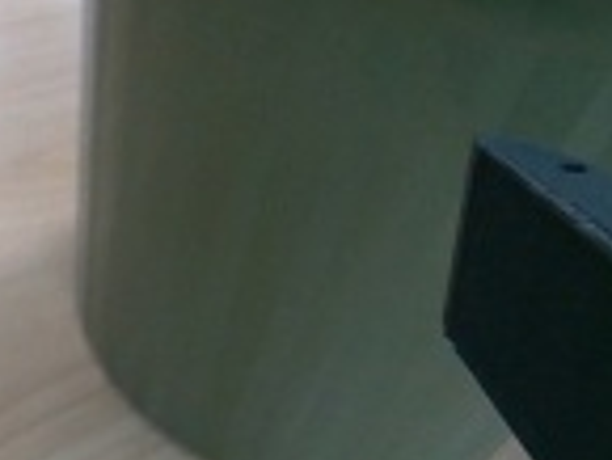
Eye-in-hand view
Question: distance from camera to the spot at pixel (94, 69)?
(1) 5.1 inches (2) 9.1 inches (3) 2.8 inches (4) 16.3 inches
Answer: (2) 9.1 inches

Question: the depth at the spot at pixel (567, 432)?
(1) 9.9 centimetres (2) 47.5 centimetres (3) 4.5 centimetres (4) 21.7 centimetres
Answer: (1) 9.9 centimetres

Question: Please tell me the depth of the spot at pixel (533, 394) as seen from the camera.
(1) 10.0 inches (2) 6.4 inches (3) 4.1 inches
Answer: (3) 4.1 inches

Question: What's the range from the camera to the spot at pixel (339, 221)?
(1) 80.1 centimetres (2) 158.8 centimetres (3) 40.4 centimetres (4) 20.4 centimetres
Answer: (4) 20.4 centimetres

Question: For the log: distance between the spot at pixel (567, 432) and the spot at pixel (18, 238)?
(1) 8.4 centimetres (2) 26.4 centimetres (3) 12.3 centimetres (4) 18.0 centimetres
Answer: (2) 26.4 centimetres

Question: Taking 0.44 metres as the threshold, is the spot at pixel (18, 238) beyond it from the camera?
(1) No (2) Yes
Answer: (1) No

